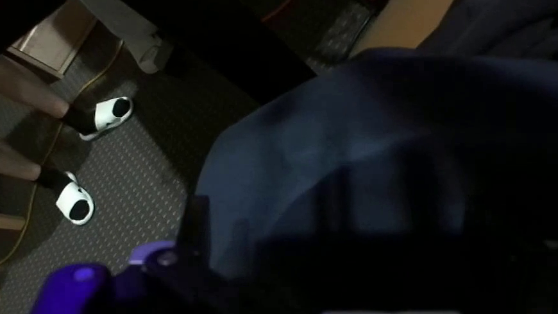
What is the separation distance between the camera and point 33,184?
5.637 feet

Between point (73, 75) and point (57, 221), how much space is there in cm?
62.6

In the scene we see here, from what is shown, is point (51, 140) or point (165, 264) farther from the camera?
point (51, 140)

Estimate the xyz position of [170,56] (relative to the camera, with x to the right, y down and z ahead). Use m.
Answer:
(-0.352, -0.323, 1.510)

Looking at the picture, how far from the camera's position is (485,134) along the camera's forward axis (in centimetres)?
15.1

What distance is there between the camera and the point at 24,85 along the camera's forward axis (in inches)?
58.06

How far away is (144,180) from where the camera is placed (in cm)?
137.1

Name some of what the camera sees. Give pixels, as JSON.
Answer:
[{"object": "black cloth", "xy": [301, 144]}]

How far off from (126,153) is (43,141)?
0.518 m

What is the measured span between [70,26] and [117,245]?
0.964 meters

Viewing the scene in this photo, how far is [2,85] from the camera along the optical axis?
56.61 inches

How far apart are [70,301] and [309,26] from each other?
3.895ft

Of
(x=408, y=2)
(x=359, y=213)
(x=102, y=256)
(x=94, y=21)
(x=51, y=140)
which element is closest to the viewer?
(x=359, y=213)

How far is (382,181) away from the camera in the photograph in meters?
0.154

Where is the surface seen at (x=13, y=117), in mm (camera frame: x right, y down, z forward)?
(-1155, -171, 1989)

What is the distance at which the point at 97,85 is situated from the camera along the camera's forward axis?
5.619ft

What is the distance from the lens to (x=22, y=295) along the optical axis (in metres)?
1.533

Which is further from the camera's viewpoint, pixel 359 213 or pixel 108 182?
pixel 108 182
